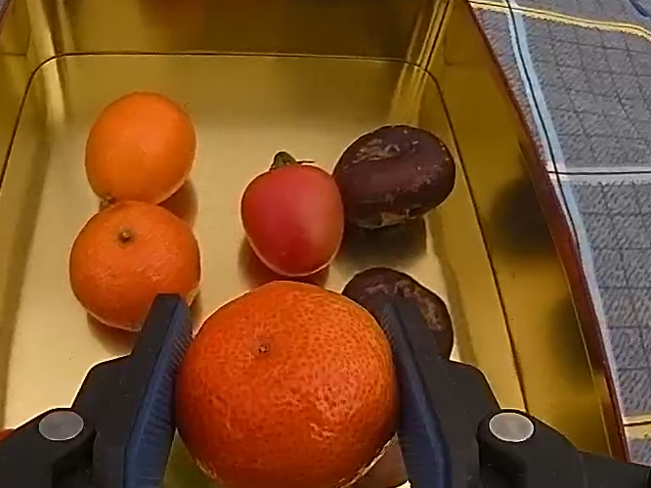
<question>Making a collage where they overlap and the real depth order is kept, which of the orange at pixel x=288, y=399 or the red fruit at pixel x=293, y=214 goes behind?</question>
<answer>the red fruit</answer>
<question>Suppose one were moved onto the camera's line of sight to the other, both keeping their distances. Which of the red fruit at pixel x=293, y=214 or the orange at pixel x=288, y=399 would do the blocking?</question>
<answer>the orange</answer>
